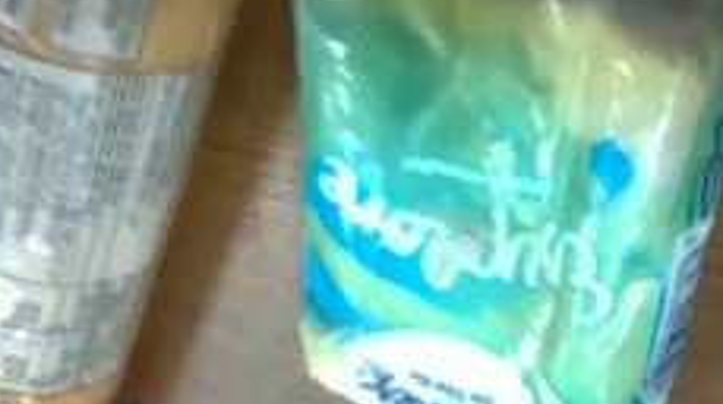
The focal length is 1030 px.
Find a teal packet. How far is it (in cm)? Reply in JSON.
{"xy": [516, 58], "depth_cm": 11.8}
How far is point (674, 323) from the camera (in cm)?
13.7
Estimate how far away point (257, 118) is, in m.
0.18
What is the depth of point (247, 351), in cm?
20.6
